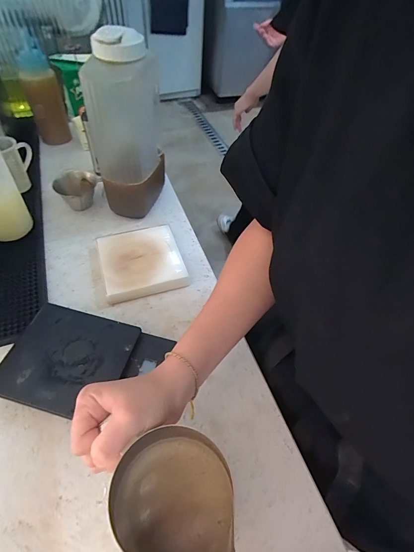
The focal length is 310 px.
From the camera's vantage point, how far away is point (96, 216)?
56.4 cm

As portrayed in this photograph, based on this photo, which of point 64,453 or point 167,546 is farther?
point 64,453

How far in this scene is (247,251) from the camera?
326 millimetres

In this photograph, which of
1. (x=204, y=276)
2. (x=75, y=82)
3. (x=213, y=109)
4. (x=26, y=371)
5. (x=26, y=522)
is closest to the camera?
(x=26, y=522)

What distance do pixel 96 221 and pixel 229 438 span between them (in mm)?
411

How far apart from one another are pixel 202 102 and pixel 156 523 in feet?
7.56

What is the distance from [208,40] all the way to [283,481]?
2112mm

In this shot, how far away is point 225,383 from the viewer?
0.38 metres

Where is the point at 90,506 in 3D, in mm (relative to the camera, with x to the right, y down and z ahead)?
(-112, 222, 304)

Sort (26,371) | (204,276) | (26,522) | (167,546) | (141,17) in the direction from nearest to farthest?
1. (167,546)
2. (26,522)
3. (26,371)
4. (204,276)
5. (141,17)

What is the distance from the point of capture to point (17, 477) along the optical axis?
317mm

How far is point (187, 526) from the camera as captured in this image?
0.806 ft

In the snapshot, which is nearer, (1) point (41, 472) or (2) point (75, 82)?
(1) point (41, 472)

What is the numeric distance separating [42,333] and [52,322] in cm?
1.7

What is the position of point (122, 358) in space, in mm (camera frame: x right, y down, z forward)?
(-101, 98, 374)

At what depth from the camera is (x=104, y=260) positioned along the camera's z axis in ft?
1.53

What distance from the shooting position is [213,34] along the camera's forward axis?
1.75 m

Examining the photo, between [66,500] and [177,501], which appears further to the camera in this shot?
[66,500]

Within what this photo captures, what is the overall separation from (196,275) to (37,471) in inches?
11.94

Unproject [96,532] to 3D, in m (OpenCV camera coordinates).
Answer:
(-0.102, 0.238, 0.292)

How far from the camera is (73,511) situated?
0.987 feet

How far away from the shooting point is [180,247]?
52.1 centimetres

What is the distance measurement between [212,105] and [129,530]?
2.30 metres
